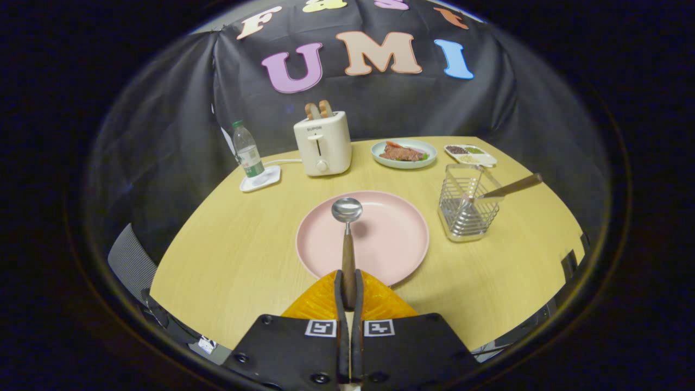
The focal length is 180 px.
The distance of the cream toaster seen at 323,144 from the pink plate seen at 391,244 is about 0.31m.
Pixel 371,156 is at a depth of 0.57m.
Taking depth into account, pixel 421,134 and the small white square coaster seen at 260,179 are 0.74m apart.
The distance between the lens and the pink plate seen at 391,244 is 0.27m.
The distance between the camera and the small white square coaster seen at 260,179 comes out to 0.51m.
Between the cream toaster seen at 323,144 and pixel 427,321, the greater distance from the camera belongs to the cream toaster seen at 323,144.
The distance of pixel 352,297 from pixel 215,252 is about 0.34m.
